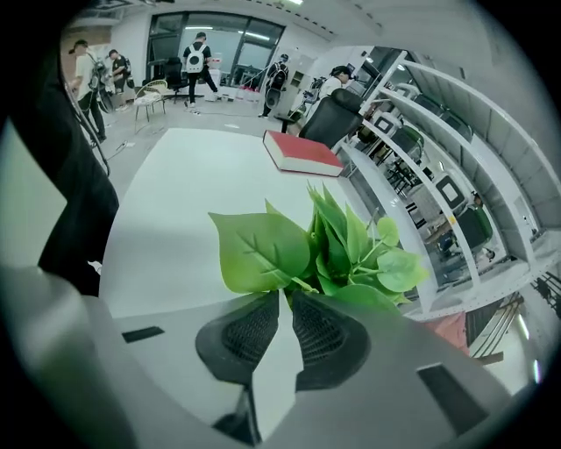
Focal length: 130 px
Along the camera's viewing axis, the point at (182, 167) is 25.1 centimeters out.
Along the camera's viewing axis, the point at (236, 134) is 40.4 centimeters out.
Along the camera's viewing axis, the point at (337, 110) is 96.1 centimeters out.
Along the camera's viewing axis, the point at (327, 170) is 44.0 centimeters out.
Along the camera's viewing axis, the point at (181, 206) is 20.6 centimeters out.
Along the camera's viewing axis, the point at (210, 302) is 15.2 centimeters out.
